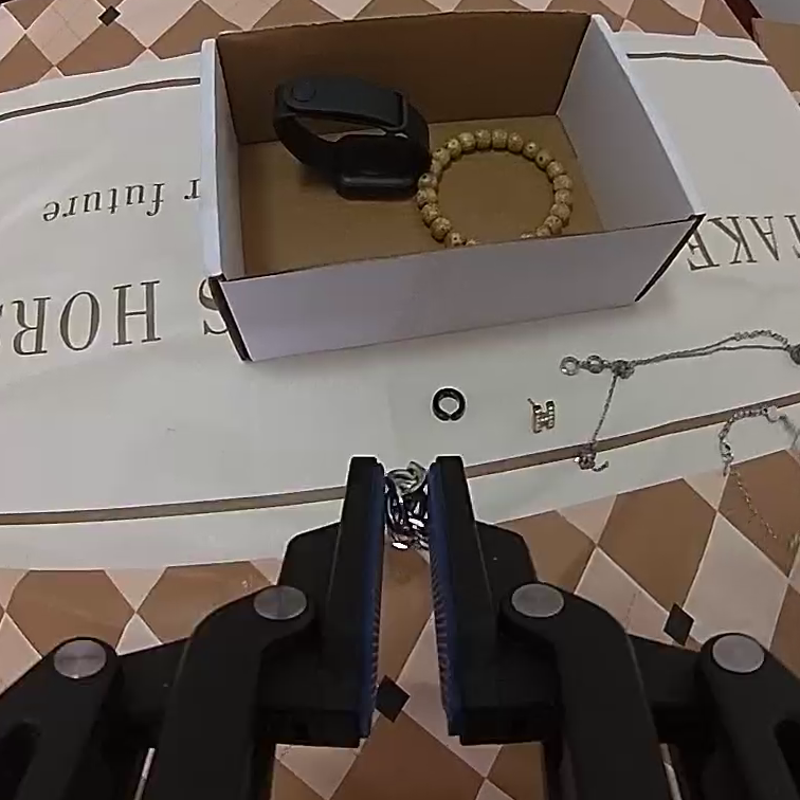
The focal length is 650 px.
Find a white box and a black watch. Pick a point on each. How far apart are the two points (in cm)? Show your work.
White box: pixel (487, 66), depth ≈ 29.7 cm
Black watch: pixel (381, 157), depth ≈ 28.4 cm
Difference in the image plane ≈ 7.0 cm
Depth difference = 29.7 − 28.4 = 1.3 cm
Total distance = √(difference in the image plane² + depth difference²) = √(7.0² + 1.3²) = 7.1 cm
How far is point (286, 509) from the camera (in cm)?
23.9
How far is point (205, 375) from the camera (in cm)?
26.0
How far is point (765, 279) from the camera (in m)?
0.30
